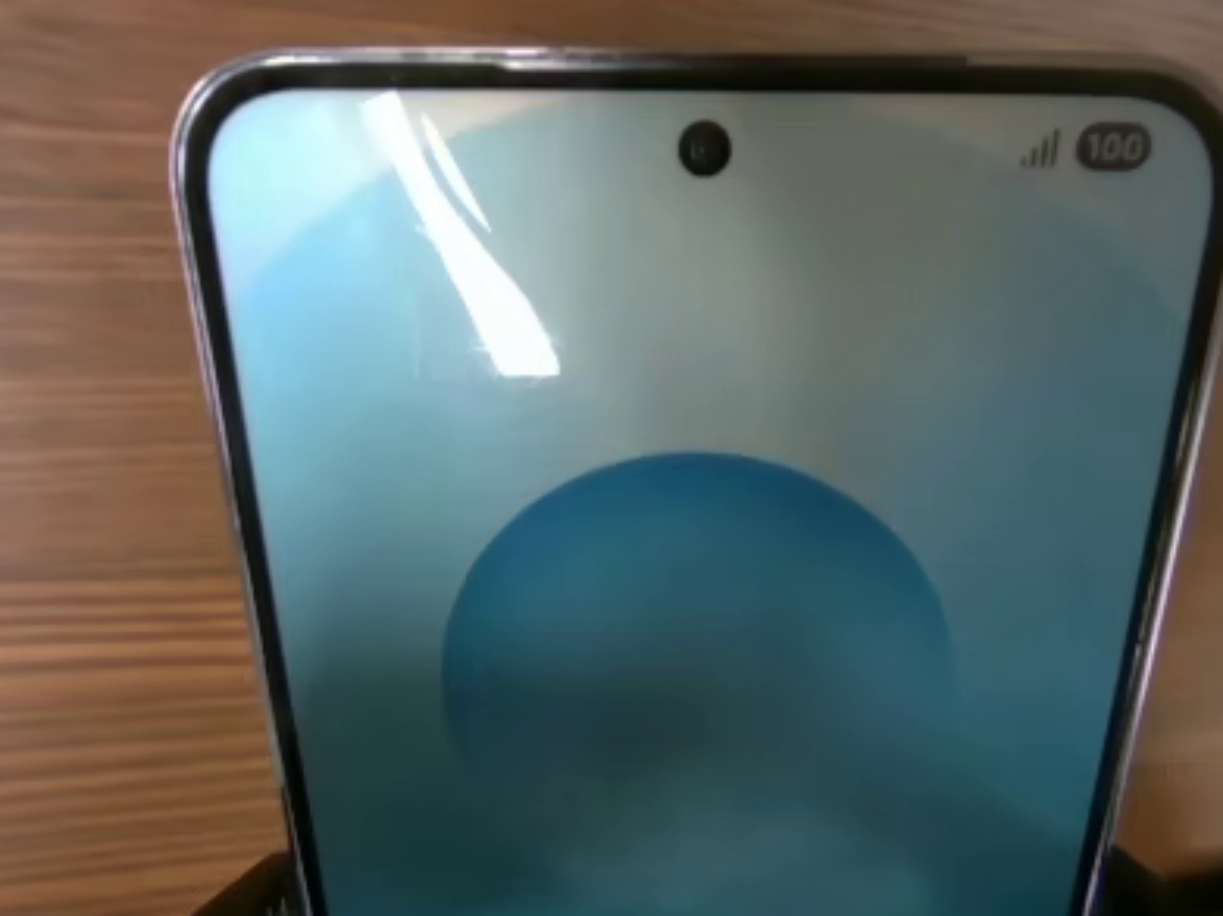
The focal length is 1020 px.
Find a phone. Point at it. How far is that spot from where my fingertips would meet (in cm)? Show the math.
Where the fingertips would meet: at (683, 905), depth ≈ 9.5 cm
Phone: at (708, 361), depth ≈ 6.9 cm
Forward = object depth − fingertip depth = 6.9 − 9.5 = -2.6 cm
Right of the fingertips ≈ 0.2 cm
Down from the fingertips ≈ -4.6 cm
Distance = √(forward² + right² + down²) = √((-2.6)² + 0.2² + (-4.6)²) = 5.3 cm
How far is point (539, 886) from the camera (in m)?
0.087
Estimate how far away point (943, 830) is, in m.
0.085
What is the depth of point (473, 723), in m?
0.081
